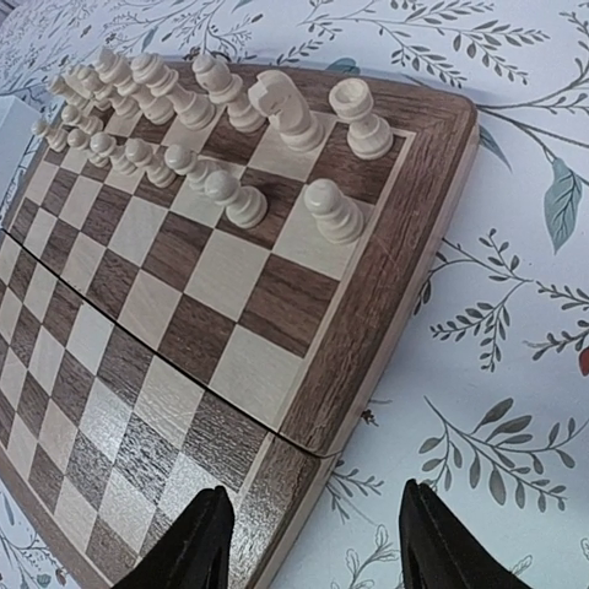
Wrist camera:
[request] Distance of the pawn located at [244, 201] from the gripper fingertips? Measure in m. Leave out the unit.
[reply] 0.107
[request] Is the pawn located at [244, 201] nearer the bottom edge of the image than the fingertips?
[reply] no
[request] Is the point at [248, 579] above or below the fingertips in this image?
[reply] below
